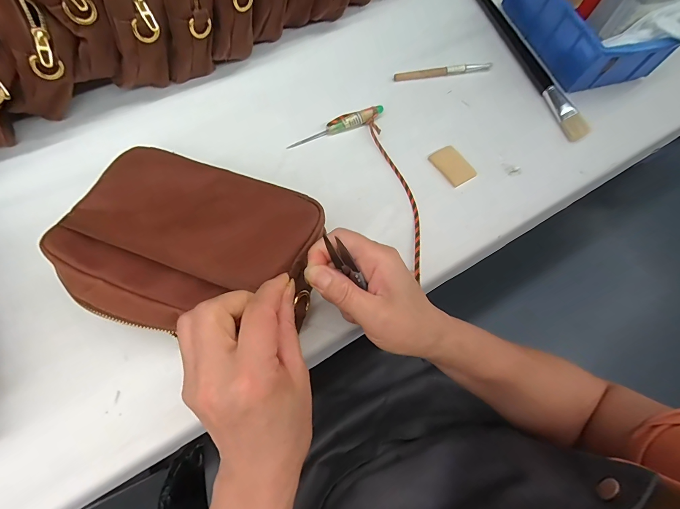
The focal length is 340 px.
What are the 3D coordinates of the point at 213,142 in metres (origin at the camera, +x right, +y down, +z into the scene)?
(-0.140, -0.124, 0.373)

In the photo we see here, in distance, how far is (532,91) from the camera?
0.426 meters

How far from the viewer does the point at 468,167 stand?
1.204 feet

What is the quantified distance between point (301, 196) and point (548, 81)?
1.191 feet

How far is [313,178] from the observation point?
35.8 centimetres

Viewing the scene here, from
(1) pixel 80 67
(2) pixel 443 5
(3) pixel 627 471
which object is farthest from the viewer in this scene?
(2) pixel 443 5

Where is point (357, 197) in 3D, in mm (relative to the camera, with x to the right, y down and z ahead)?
(18, -59, 350)

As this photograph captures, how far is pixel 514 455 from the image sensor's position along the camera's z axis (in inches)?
10.01

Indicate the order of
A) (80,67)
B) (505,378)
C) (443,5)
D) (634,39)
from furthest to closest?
(443,5) > (634,39) > (80,67) > (505,378)

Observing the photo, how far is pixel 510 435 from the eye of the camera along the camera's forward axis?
294mm

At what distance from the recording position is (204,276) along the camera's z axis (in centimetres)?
23.3

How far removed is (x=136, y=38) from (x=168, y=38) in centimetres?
3.4

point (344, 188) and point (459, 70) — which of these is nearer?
point (344, 188)

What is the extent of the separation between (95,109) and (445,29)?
465 millimetres

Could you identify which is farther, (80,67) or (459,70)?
(459,70)

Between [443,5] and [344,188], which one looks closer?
[344,188]

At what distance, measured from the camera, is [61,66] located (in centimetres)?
31.3

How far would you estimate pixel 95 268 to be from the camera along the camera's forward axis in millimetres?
239

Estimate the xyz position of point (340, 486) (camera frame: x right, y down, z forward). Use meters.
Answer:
(0.001, 0.226, 0.330)

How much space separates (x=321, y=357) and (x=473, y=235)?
0.194 metres

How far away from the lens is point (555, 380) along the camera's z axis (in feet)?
0.955

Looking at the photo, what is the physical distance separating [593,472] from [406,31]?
0.527 metres

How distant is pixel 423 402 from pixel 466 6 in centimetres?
56.4
